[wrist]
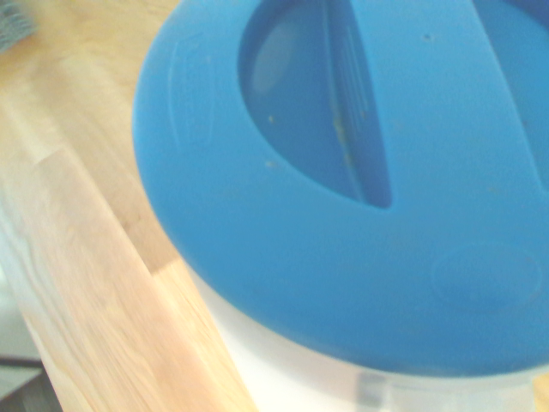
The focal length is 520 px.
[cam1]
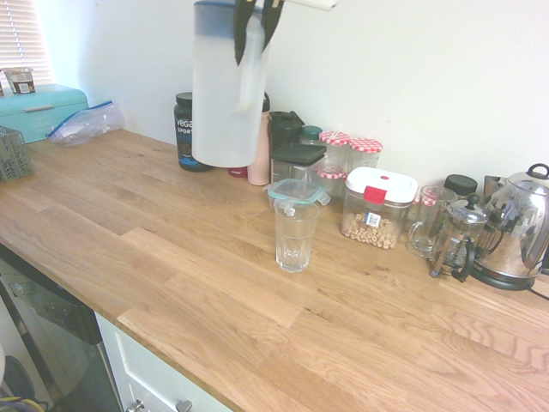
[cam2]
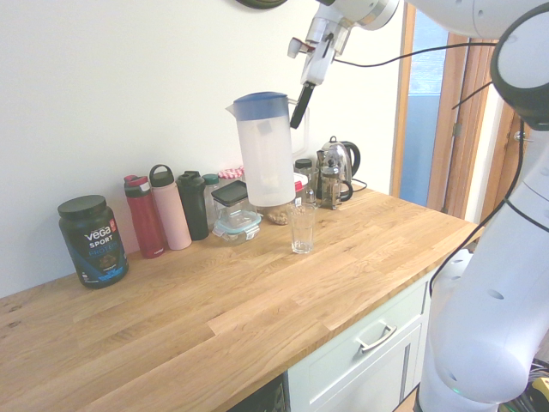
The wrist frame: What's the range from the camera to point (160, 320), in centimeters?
57.9 cm or so.
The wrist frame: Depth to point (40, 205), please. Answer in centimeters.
It's about 66.5 cm away.
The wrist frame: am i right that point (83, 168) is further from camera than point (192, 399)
Yes
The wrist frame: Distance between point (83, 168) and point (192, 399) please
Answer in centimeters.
About 32.7 cm.
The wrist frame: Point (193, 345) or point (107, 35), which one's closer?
Point (193, 345) is closer to the camera.
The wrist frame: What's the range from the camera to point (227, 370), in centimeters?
Around 54.5 cm.
